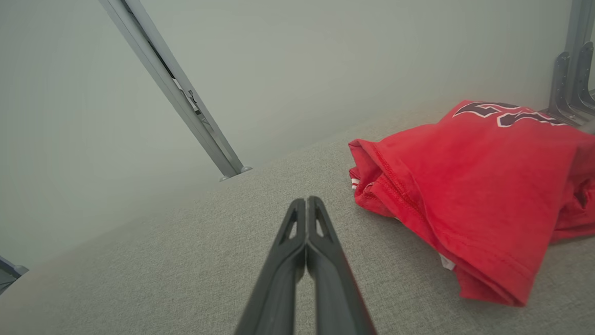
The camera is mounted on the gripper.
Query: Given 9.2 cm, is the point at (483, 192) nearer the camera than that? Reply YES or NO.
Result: NO
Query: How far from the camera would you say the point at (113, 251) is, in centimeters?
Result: 42.8
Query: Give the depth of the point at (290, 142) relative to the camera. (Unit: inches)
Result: 30.3
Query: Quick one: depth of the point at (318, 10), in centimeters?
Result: 59.9
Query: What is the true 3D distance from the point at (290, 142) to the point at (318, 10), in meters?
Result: 0.343
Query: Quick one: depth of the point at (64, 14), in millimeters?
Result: 570
